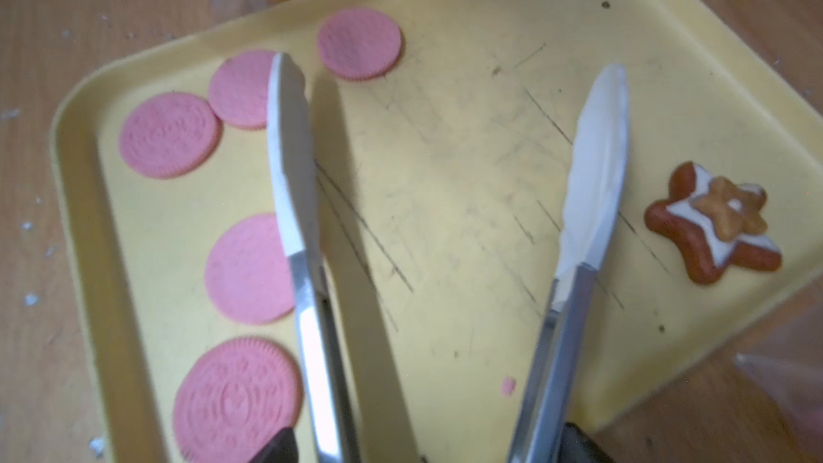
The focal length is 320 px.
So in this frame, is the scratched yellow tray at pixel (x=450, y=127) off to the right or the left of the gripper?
right

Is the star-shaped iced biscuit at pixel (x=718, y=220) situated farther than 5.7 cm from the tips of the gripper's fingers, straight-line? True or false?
True.

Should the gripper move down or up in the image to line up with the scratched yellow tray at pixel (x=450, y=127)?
up

